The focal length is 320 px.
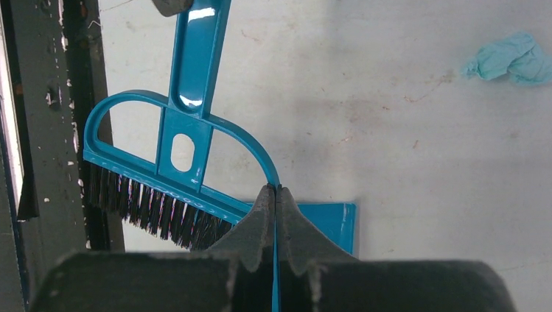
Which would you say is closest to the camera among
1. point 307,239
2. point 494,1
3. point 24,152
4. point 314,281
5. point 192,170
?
point 314,281

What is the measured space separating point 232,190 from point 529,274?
0.258 meters

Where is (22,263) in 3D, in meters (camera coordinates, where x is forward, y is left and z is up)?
(0.271, 0.217, -0.092)

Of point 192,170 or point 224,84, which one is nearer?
point 192,170

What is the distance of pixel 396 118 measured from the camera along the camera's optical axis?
0.814 ft

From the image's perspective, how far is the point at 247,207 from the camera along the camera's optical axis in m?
0.158

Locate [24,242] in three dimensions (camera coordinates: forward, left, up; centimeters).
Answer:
(27.0, 21.4, -7.4)

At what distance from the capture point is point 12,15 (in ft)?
0.809

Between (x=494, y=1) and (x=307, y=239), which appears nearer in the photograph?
(x=307, y=239)

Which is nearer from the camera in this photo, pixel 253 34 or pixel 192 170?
pixel 192 170

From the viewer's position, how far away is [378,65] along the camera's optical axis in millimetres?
243

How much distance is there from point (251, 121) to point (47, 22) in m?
0.176

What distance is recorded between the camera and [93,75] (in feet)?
0.836

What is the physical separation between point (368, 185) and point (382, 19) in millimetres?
129

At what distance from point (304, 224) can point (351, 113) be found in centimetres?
16.7

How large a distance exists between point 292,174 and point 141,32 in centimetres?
16.2

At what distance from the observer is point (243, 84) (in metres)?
0.249

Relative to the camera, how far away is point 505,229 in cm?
25.6

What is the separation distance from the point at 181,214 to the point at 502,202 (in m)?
0.249

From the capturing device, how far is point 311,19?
0.241 metres

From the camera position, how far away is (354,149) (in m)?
0.252

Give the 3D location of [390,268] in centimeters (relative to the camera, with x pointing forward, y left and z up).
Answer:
(3.4, -1.2, -1.2)

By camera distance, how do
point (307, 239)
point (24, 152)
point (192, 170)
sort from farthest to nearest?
point (24, 152) → point (192, 170) → point (307, 239)
